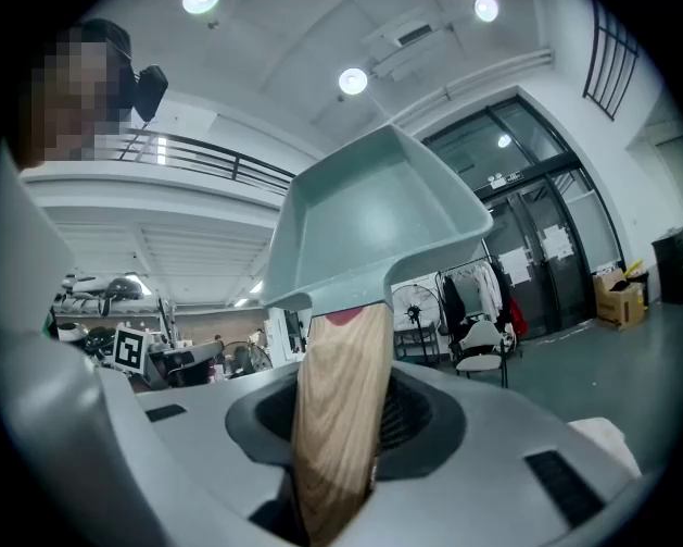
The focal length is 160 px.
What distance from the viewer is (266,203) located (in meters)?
1.919

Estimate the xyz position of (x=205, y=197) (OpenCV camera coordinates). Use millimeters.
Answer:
(-1501, -849, 1435)

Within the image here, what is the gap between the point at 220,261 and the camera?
9.584 feet

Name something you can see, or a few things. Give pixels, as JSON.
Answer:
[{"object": "pan", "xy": [369, 231]}]

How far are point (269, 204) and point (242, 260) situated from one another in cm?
174.8

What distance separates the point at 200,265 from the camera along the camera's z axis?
2.786m

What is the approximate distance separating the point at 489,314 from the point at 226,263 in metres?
4.910

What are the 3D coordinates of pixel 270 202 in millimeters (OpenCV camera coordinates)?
(-906, -909, 1934)

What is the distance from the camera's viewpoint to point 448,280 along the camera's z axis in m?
2.564

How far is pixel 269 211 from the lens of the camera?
200.5cm

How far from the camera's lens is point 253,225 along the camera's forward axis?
5.969 ft

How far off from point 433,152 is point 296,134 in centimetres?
328.1

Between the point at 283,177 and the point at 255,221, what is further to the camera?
the point at 283,177

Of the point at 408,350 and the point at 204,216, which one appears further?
the point at 408,350

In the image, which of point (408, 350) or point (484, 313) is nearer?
point (484, 313)

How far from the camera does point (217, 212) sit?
1508 mm

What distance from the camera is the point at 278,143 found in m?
3.044

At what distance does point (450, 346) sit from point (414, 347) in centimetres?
75.3
